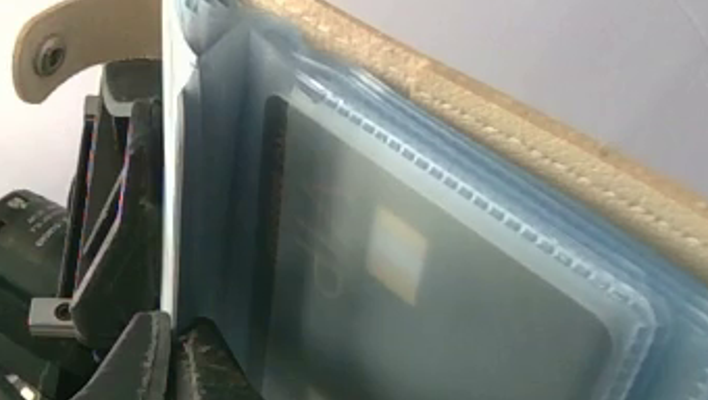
<question>What depth would a depth sensor at the camera report for the surface at (190, 167)? Use m. Just the number.</question>
<answer>0.136</answer>
<question>what depth is the surface at (598, 317) at
Use m. Just the number.</question>
<answer>0.104</answer>
<question>Range to the surface at (363, 119)? Use m. Just the number.</question>
<answer>0.118</answer>
<question>Need to know the nearer one: the surface at (80, 330) or the surface at (706, 317).</question>
<answer>surface at (706, 317)</answer>
<question>What distance separates the surface at (419, 9) from the camera? Use m. Just the number.</question>
<answer>0.600</answer>
<question>What's the camera's distance to the surface at (659, 140)? Use m. Just the number.</question>
<answer>0.590</answer>
<question>Please determine how far apart the surface at (363, 119) and the surface at (419, 9) are. Use m. Just the number.</question>
<answer>0.496</answer>
